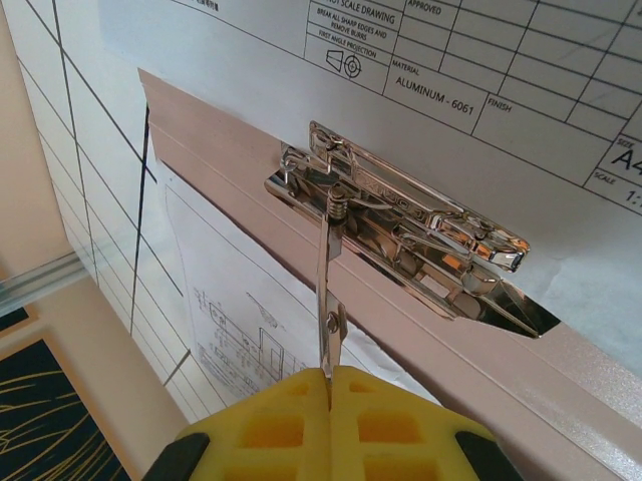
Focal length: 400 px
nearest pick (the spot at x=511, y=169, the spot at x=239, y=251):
The spot at x=511, y=169.
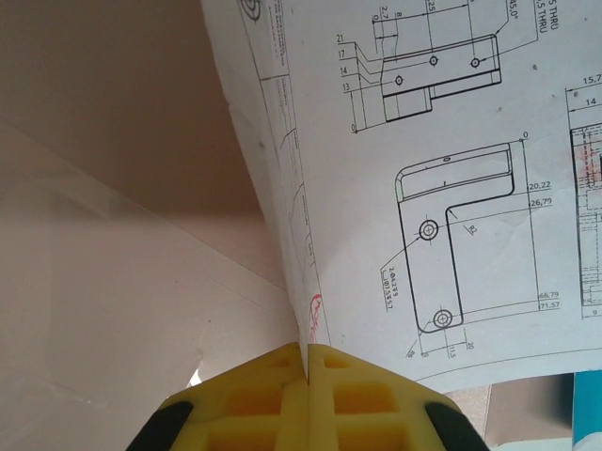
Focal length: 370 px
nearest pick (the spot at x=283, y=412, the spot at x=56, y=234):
The spot at x=283, y=412.
